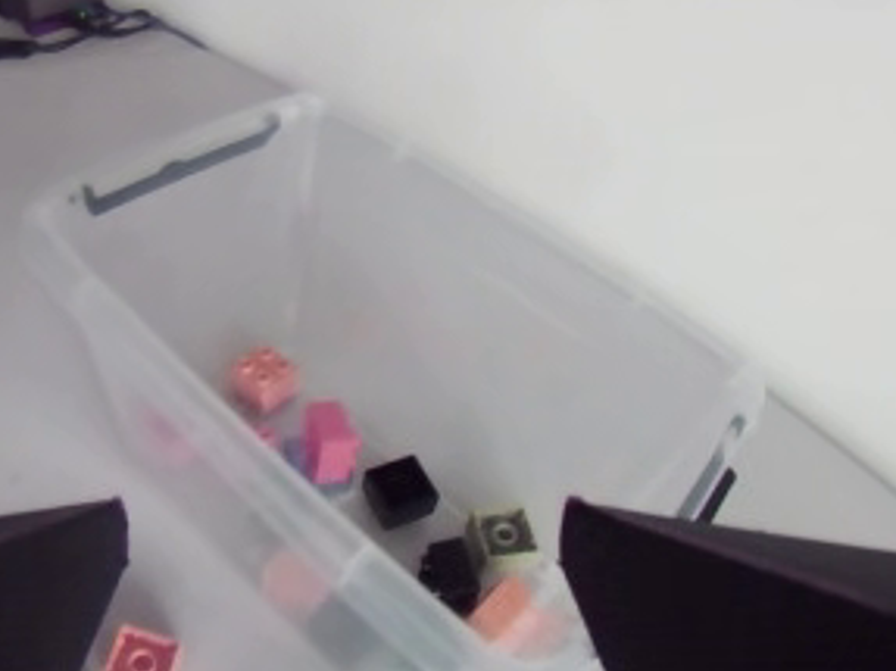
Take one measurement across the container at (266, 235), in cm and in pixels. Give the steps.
True span ~ 22.2 cm
Opposite edges: (235, 562), (476, 189)
Span in the image = sqrt((476 - 235)**2 + (562 - 189)**2) = 444 px
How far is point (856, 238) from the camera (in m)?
0.416
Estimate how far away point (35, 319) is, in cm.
47.6
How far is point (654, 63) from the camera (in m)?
0.475
